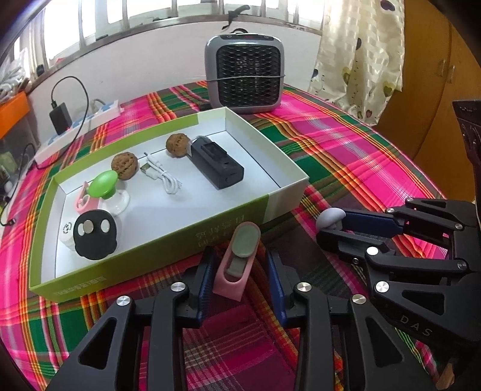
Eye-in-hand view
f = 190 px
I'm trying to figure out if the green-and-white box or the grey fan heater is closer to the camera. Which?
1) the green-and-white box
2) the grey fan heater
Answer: 1)
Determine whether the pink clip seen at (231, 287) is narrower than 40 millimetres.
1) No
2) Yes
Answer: 2)
